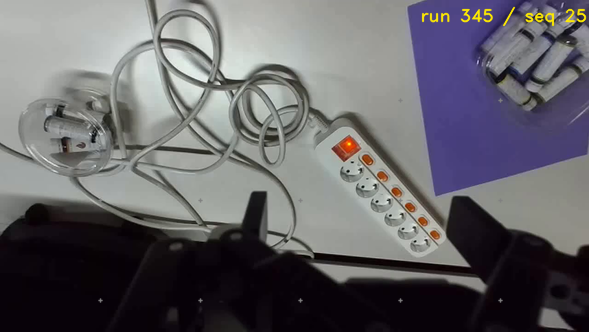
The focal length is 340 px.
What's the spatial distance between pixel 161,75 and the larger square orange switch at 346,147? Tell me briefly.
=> They're about 29 cm apart.
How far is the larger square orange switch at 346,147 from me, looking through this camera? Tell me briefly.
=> That's 52 cm.
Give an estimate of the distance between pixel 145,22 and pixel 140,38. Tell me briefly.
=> ~2 cm
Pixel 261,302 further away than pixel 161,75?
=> no
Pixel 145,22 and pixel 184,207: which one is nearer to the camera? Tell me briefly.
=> I'd say pixel 145,22.
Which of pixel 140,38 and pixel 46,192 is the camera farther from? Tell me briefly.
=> It would be pixel 46,192.
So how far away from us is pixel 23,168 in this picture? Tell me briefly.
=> About 56 cm.
